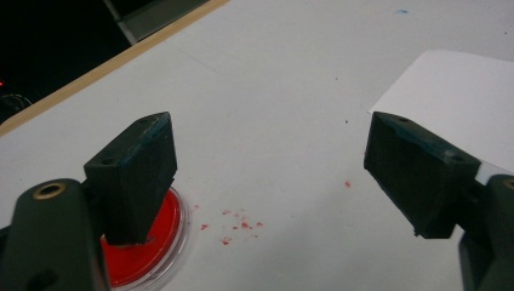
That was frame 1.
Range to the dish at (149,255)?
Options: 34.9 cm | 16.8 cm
16.8 cm
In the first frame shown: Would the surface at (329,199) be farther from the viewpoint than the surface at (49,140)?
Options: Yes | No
No
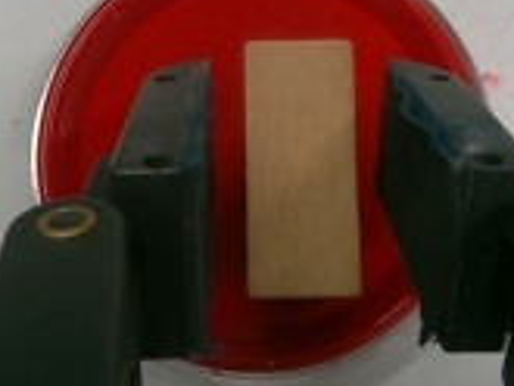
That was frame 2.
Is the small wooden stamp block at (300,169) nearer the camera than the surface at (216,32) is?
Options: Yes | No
Yes
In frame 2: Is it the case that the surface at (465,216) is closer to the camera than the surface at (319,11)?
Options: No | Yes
Yes
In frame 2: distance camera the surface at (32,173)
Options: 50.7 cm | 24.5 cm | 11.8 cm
11.8 cm
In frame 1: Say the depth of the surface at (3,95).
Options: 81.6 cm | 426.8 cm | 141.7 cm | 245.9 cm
141.7 cm
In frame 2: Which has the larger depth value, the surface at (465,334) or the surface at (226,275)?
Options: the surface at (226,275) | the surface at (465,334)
the surface at (226,275)
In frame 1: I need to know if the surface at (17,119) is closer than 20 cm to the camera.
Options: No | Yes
No
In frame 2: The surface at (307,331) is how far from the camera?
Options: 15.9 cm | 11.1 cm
11.1 cm
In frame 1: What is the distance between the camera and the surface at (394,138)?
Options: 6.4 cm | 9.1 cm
9.1 cm
